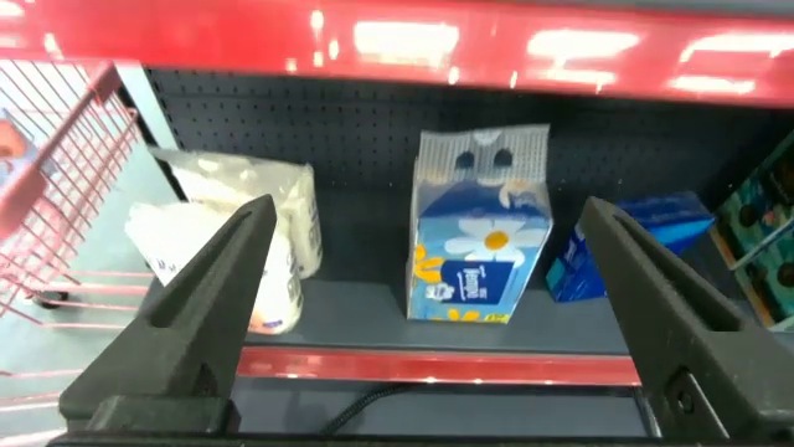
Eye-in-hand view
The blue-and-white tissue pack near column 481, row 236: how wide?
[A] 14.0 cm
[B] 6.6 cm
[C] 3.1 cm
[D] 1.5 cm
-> [A] 14.0 cm
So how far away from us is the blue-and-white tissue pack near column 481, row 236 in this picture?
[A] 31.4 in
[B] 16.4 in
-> [B] 16.4 in
